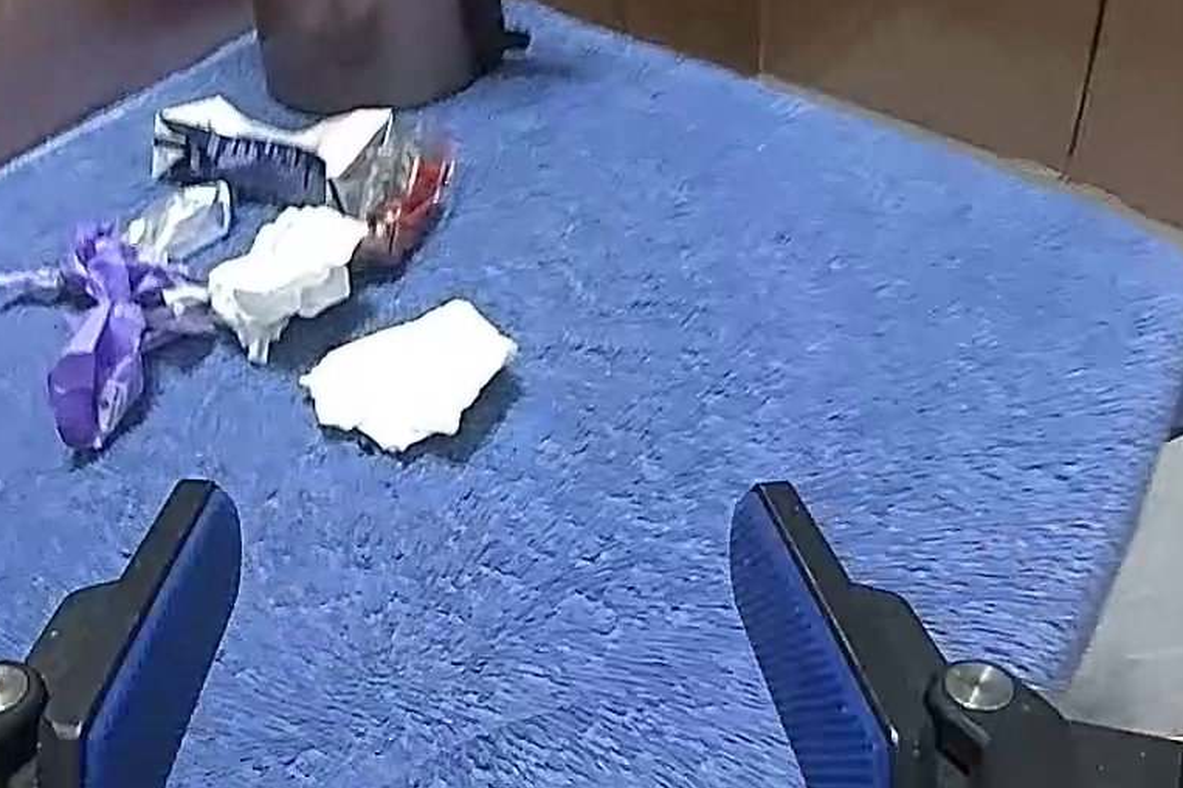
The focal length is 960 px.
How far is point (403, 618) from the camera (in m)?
0.287
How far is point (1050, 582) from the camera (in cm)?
25.4
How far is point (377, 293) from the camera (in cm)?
41.7
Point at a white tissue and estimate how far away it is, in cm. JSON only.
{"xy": [402, 383], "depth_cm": 34.9}
